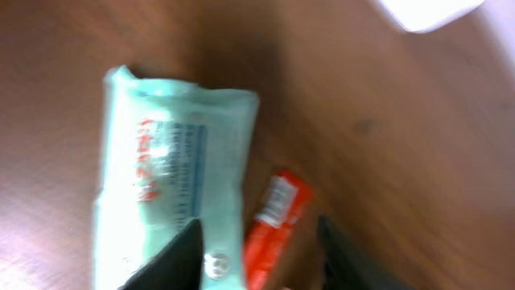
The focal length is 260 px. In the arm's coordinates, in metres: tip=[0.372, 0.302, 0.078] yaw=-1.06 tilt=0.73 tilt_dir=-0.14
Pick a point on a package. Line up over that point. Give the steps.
Package: at (179, 125)
Spot straight below the gripper: (202, 216)
Offset right in the image ≈ -0.017 m
Offset up in the image ≈ 0.050 m
Image right, in the arm's axes = (cos(yaw), sin(yaw)) = (cos(-1.06), sin(-1.06)) = (0.489, -0.872)
Image up, in the arm's axes = (-sin(yaw), cos(yaw)) = (0.872, 0.489)
Move = offset right × image right + offset up × image up = -0.017 × (0.489, -0.872) + 0.050 × (0.872, 0.489) = (0.035, 0.039) m
Target = tip + move = (0.372, 0.302) + (0.035, 0.039) = (0.407, 0.341) m
Distance to move = √(0.035² + 0.039²) = 0.052 m
Lined up before moving (within 0.02 m)? 0.052 ≥ 0.02, so no
